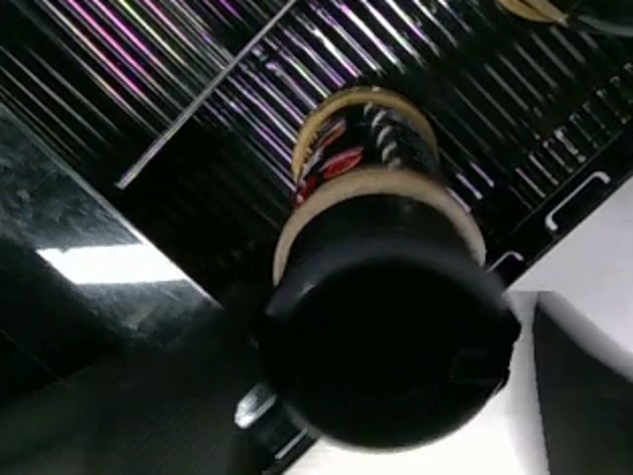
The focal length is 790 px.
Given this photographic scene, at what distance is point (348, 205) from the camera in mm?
141

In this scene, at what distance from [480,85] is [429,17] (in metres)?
0.023

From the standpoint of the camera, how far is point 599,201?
0.172 m

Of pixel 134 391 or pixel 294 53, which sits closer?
pixel 134 391

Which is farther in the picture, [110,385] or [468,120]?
[468,120]

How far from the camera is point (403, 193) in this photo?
0.473ft

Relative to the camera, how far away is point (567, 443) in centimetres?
11.3

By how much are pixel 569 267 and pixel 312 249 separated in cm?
12.3

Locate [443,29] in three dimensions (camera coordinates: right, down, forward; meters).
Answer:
(0.034, -0.056, 0.208)

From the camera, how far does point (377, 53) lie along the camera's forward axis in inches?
8.36

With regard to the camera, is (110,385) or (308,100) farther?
(308,100)

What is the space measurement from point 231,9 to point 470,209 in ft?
0.278

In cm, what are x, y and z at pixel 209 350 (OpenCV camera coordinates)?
(-1.7, 1.8, 13.0)

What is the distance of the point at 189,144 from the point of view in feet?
0.740

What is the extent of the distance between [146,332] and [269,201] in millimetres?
58

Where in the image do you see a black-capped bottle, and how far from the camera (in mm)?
[381,316], 125 mm

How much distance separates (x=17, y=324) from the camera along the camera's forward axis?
10.05 inches

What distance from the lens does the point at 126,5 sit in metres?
0.218
